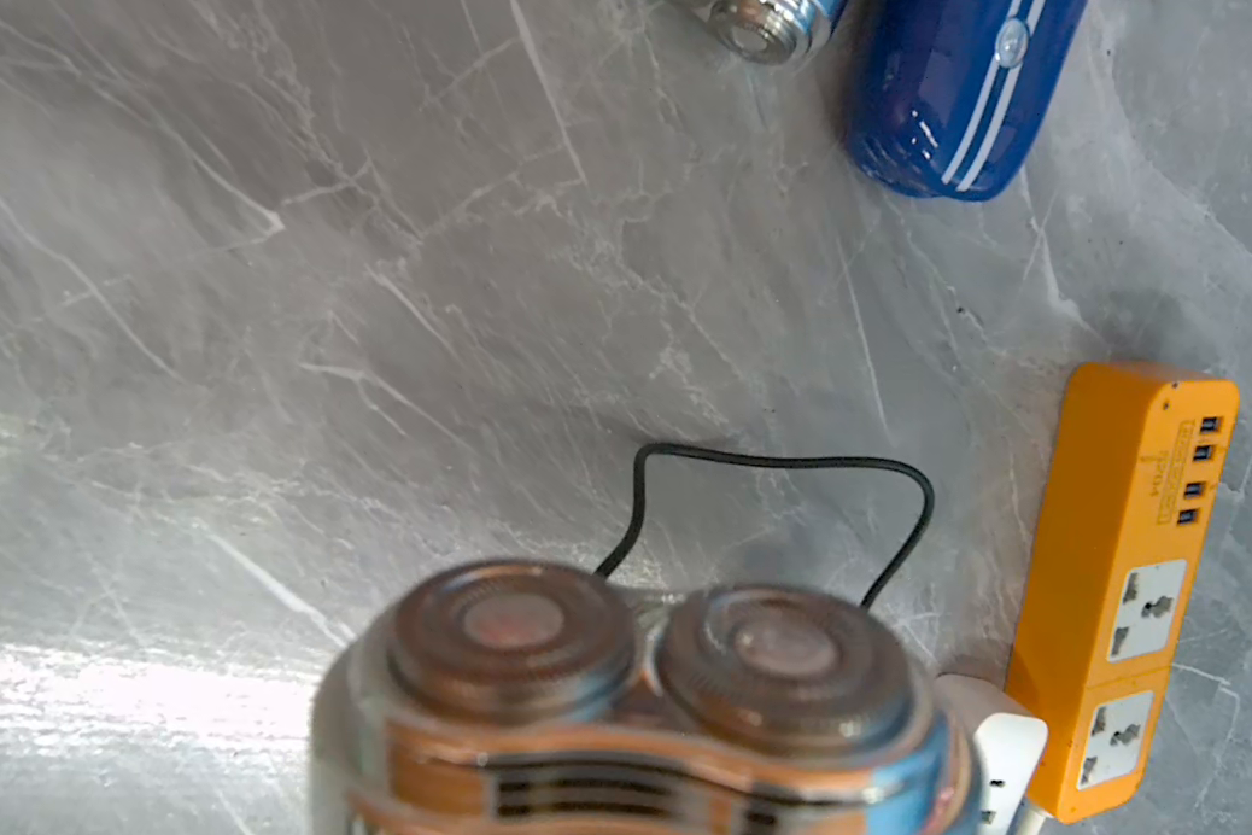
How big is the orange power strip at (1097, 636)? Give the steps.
True size ≈ 15.8 cm
Endpoints: (1056, 817), (1159, 367)
Size in the image = √((1159 − 1056)² + (817 − 367)²) = 462 px
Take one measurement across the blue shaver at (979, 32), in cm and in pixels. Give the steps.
True size ≈ 5.0 cm
Endpoints: (883, 1), (1064, 61)
Size in the image = √((1064 − 883)² + (61 − 1)²) = 191 px
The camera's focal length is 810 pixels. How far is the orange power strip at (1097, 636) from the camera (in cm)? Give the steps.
Distance = focal length × true size / size in the image = 810 × 15.8 / 462 = 27.7 cm
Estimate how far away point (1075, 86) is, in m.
0.253
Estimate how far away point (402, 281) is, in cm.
18.4
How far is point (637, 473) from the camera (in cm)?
22.2
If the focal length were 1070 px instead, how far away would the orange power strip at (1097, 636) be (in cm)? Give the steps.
Distance = focal length × true size / size in the image = 1070 × 15.8 / 462 = 36.6 cm
